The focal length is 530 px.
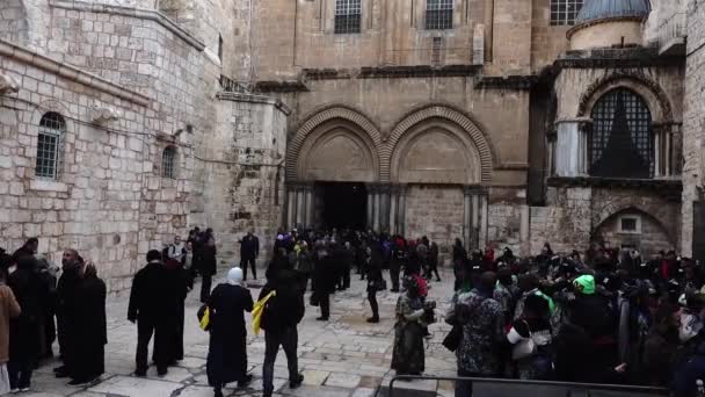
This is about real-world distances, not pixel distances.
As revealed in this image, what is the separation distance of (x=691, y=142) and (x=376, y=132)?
10.5m

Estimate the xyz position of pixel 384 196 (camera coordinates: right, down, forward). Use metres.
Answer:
(1.25, -0.07, 20.75)

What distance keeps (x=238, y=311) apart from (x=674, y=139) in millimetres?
15164

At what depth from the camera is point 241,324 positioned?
615 centimetres

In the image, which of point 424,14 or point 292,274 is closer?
point 292,274

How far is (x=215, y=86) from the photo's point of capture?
58.6 ft

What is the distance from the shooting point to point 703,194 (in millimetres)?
13234

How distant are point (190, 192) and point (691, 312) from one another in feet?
44.3

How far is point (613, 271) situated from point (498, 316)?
491cm

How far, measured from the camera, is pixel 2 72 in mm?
8016

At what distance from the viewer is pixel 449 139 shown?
67.5 feet

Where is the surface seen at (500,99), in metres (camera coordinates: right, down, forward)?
(5.50, -3.69, 19.75)

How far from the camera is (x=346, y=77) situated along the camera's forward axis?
21125 millimetres

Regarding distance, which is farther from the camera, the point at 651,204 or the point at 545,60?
the point at 545,60

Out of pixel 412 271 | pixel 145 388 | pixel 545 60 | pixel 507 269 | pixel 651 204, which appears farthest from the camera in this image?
pixel 545 60

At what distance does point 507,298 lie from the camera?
665 cm

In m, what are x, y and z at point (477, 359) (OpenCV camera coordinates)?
(1.19, 1.53, 5.05)

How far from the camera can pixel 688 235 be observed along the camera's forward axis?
565 inches

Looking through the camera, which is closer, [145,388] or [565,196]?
[145,388]

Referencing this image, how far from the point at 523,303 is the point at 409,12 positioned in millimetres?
18255

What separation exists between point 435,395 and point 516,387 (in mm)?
1523

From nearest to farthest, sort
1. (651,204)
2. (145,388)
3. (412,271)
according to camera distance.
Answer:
(145,388) < (412,271) < (651,204)

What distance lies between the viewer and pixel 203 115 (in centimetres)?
1670
